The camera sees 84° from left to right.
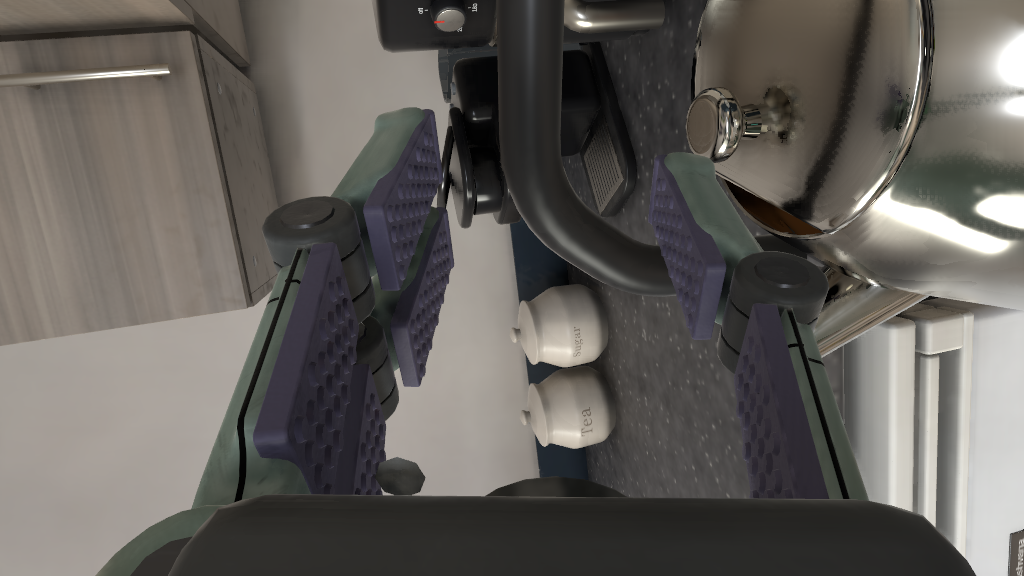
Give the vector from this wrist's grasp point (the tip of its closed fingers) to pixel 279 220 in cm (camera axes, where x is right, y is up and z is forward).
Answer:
(-4.6, -0.4, -4.0)

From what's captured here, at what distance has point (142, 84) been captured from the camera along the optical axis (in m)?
0.610

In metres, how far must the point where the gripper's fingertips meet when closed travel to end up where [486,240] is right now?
0.916

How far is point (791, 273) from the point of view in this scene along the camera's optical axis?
9.5cm

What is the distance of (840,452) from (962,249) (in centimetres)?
13.2

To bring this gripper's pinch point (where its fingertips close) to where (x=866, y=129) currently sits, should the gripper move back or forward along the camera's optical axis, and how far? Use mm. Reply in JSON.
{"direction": "forward", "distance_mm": 19}

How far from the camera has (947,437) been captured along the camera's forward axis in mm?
489

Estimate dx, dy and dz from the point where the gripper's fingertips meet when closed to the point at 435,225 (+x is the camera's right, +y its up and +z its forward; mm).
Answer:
(-27, 1, 10)

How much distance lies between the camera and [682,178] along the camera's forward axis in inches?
4.96

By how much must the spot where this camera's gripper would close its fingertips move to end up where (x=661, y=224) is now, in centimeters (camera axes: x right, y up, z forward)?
(2.7, 0.1, 0.3)

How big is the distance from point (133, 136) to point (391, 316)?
64.9 cm

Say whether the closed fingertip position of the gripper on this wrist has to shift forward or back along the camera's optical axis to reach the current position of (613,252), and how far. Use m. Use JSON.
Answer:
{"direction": "forward", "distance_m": 0.059}

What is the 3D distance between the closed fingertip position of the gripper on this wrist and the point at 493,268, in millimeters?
924

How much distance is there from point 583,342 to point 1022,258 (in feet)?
2.426

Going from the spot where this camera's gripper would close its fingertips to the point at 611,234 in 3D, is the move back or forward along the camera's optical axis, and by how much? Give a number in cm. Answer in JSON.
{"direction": "forward", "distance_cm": 5.9}

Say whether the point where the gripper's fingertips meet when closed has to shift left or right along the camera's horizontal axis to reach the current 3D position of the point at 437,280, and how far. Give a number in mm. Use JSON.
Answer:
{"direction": "left", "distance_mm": 26}

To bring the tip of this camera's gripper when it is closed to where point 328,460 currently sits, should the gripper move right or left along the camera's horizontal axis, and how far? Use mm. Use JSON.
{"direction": "left", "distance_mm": 31}

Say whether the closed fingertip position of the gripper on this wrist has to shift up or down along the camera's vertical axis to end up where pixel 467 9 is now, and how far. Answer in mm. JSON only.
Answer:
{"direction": "up", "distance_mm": 253}

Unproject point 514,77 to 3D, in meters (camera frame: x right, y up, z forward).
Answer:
(0.001, 0.058, 0.158)

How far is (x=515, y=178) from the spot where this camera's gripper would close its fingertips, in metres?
0.046
